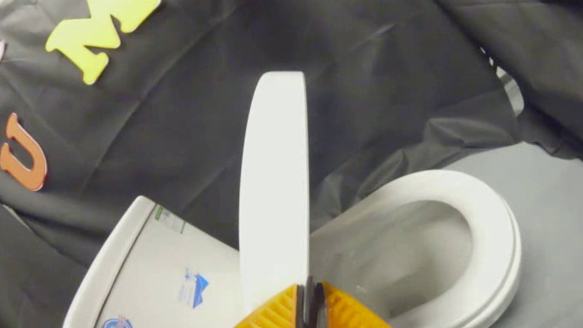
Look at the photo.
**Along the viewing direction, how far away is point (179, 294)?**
376 millimeters.

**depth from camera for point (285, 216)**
137 millimeters.

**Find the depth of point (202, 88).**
864 millimeters.

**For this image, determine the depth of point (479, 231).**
288 millimeters.

